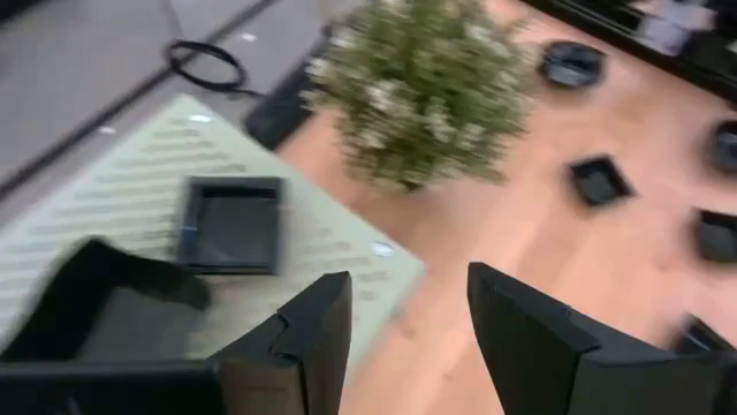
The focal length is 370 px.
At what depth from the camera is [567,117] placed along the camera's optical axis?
48.6 cm

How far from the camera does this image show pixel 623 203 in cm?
43.3

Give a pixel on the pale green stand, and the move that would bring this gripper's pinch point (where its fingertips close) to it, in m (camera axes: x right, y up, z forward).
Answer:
[128, 173], offset (-0.179, 0.045, 0.147)

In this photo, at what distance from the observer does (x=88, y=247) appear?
195 mm

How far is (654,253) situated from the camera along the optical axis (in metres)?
0.41

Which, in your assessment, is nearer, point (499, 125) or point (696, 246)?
point (499, 125)

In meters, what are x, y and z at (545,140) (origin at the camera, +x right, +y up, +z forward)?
(0.219, 0.090, 0.469)

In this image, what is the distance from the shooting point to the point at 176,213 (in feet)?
0.81

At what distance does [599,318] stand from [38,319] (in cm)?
44.1

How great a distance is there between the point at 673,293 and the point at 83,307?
51.0cm

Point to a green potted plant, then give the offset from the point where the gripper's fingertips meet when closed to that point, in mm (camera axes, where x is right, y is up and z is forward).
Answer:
(420, 92), offset (25, 103, 154)

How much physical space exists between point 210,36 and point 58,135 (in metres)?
0.73

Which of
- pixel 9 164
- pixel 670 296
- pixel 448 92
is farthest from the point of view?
pixel 9 164

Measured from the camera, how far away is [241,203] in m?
0.24

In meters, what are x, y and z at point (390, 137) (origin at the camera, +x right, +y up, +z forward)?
(0.014, 0.055, 0.278)

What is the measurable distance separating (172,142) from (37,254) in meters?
0.11

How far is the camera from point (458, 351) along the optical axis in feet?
1.17

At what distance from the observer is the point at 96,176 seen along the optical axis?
0.833 feet

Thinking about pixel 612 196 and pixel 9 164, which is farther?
pixel 9 164
